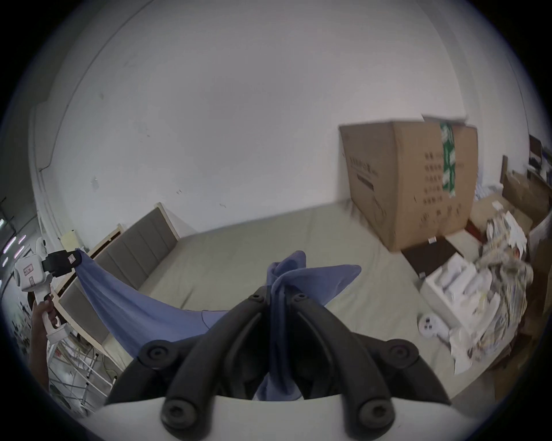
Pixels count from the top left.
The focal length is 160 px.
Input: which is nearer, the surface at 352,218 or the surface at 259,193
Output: That's the surface at 352,218.
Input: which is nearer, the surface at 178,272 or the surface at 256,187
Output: That's the surface at 178,272.
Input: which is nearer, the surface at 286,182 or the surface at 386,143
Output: That's the surface at 386,143.
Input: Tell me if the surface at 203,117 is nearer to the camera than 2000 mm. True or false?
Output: True
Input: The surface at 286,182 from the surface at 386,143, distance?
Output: Close to 713 mm.
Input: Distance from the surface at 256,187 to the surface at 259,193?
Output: About 52 mm, straight-line.
